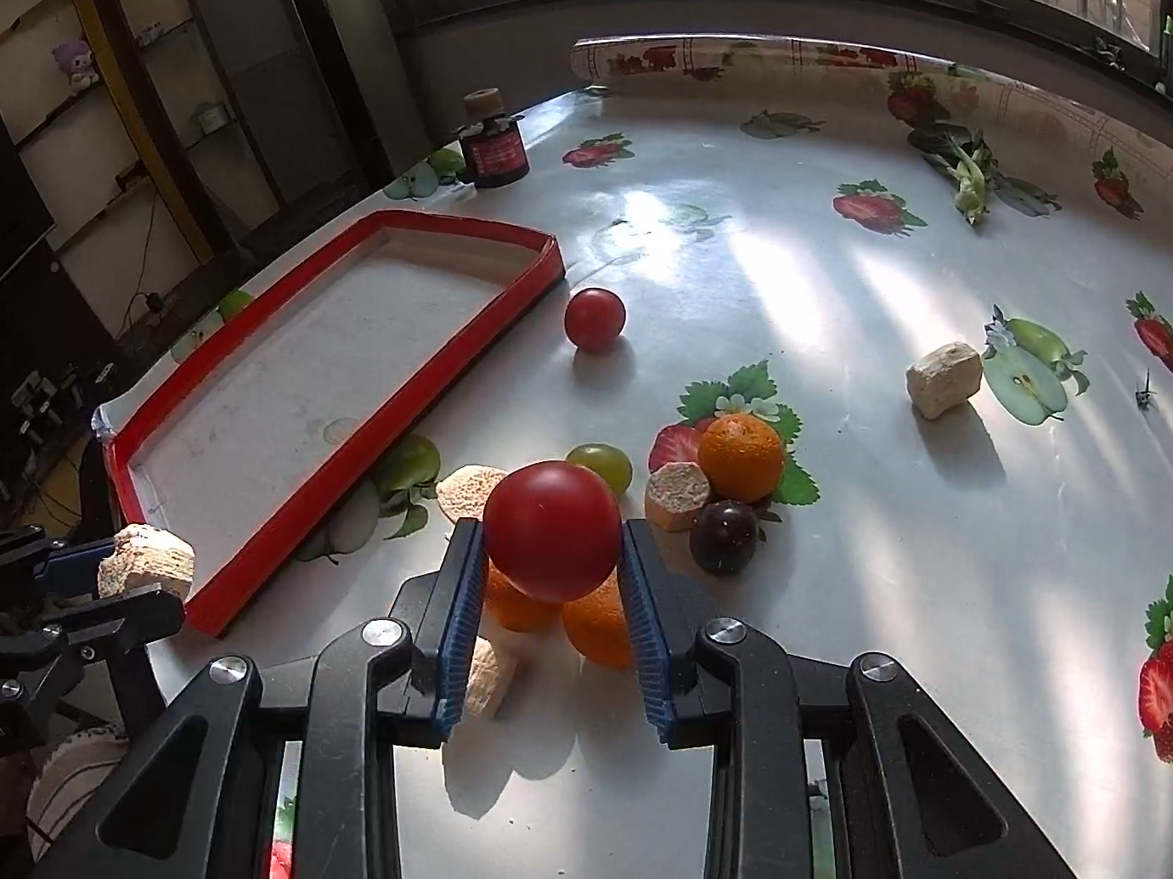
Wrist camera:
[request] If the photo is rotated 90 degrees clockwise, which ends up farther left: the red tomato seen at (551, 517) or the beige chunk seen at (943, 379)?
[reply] the red tomato
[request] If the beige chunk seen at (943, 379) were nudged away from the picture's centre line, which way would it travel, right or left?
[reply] right
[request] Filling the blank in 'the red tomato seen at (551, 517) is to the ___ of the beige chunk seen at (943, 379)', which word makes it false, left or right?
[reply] right
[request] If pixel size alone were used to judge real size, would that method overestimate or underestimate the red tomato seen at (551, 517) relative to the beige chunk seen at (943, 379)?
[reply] overestimate
